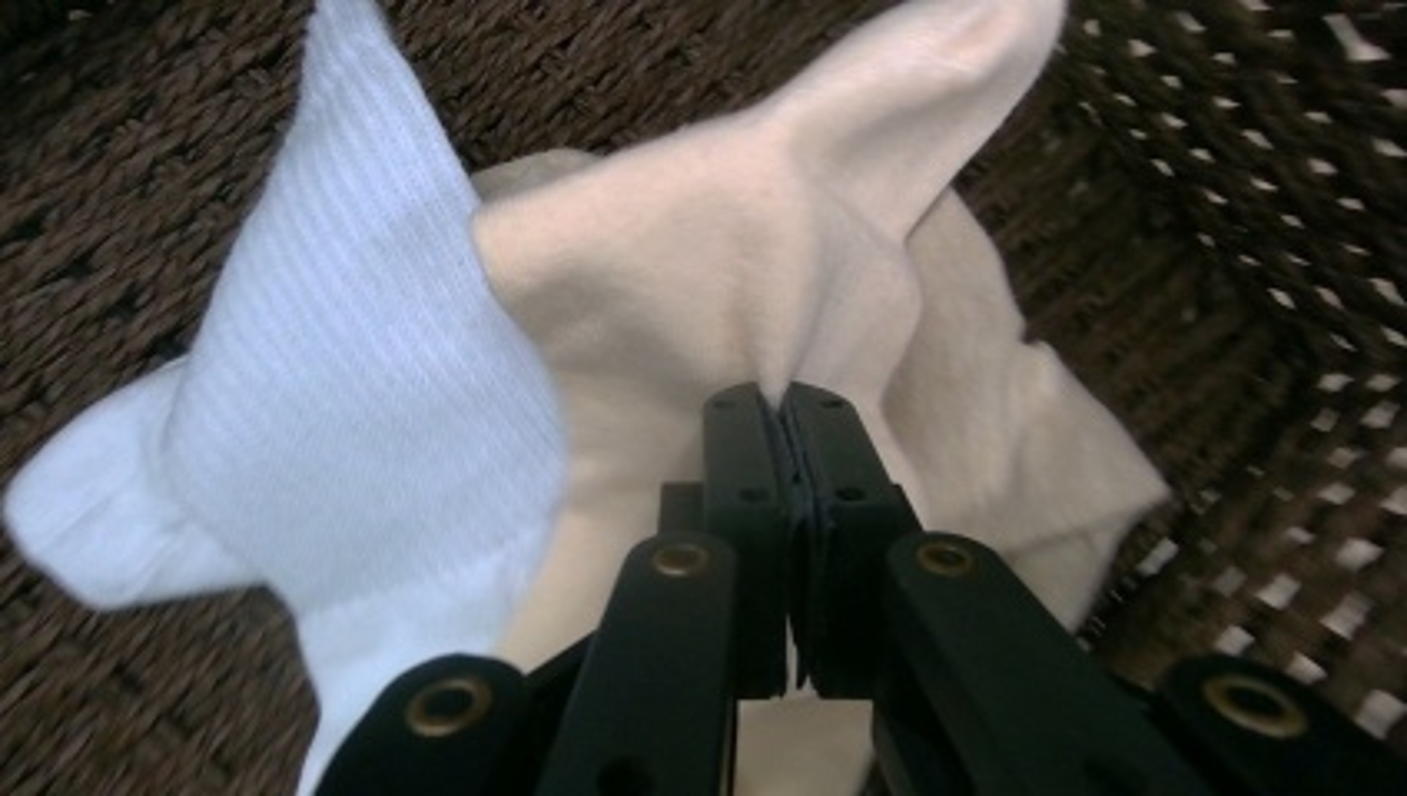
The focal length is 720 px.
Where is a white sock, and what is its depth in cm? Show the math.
Pixel: (333, 456)
Opposite edges: (209, 315), (550, 532)
Span in pixels = √((550 - 209)² + (532 - 315)²) = 404 px
Actual span ≈ 6.6 cm
Depth = focal length · actual span / span in pixels = 720 · 6.6 / 404 = 11.8 cm
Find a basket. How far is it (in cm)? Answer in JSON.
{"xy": [1186, 187], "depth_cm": 16.9}
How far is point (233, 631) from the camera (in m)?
0.14
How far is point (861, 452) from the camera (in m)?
0.09
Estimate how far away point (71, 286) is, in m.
0.14
